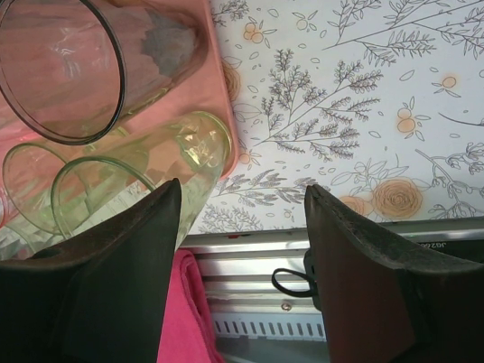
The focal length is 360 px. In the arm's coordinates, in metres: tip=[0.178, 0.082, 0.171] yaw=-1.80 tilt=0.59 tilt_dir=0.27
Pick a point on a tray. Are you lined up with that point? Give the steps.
Tray: pixel (212, 40)
Going straight down, the gripper lands at: (305, 103)
Offset right in the picture ≈ -0.077 m
Offset up in the picture ≈ 0.050 m
Picture right, in the arm's axes = (cos(yaw), sin(yaw)) = (cos(-1.80), sin(-1.80)) = (-0.227, -0.974)
Picture up, in the arm's axes = (-sin(yaw), cos(yaw)) = (0.974, -0.227)
Move = offset right × picture right + offset up × picture up = -0.077 × (-0.227, -0.974) + 0.050 × (0.974, -0.227) = (0.066, 0.064) m
Goal = tip + move = (0.178, 0.082) + (0.066, 0.064) = (0.244, 0.146) m
Distance to move = √(0.066² + 0.064²) = 0.092 m
Lined up (within 0.02 m)? 0.092 ≥ 0.02, so no
